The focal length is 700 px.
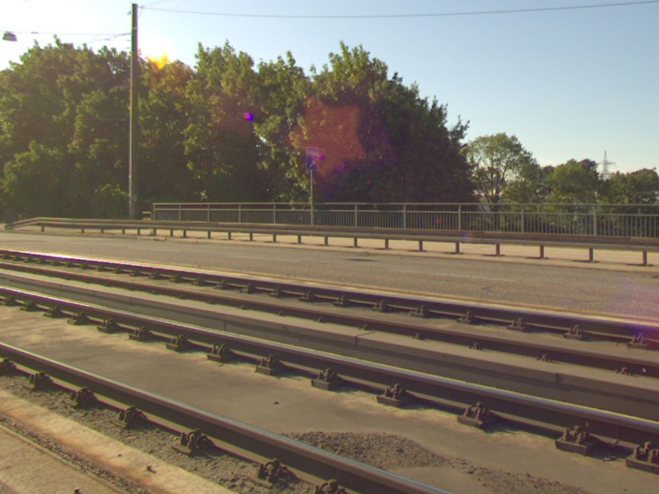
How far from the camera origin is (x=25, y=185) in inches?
1835

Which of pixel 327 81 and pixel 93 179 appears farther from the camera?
pixel 93 179

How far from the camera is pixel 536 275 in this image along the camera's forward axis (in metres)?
14.3

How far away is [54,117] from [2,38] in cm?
2308

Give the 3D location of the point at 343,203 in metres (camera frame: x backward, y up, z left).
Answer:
(-30.70, 1.84, -0.63)

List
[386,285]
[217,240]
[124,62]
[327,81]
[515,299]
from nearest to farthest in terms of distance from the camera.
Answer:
[515,299], [386,285], [217,240], [327,81], [124,62]

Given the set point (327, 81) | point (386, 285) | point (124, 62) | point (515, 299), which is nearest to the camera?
point (515, 299)

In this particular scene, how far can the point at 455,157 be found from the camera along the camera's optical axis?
3378 centimetres

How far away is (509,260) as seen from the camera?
57.3 ft

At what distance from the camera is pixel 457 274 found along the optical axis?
14.4 metres

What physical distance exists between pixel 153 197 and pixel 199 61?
9145 mm

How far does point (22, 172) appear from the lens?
46.1 m

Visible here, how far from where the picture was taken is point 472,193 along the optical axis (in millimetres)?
33124

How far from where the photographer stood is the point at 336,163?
2987 centimetres

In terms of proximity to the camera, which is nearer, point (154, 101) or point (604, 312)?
point (604, 312)

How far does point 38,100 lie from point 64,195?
834 cm

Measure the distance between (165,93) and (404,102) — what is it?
14.4 metres

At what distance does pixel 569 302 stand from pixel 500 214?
12499 mm

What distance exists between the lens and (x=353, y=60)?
36.5 m

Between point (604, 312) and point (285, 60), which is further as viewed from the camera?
point (285, 60)

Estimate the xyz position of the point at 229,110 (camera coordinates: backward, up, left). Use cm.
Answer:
(-3589, 678, 501)

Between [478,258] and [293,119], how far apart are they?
15.3 metres

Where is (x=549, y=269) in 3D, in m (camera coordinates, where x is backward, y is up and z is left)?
(-15.77, -0.51, -5.05)
